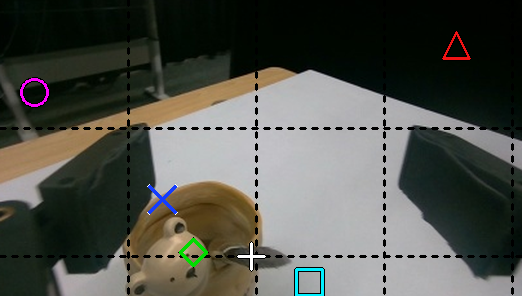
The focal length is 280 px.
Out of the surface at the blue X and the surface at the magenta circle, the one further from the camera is the surface at the magenta circle.
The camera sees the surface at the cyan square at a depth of 220 mm.
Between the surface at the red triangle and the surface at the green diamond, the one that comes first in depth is the surface at the green diamond.
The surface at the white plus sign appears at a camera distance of 102 mm.
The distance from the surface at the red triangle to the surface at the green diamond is 871 mm.
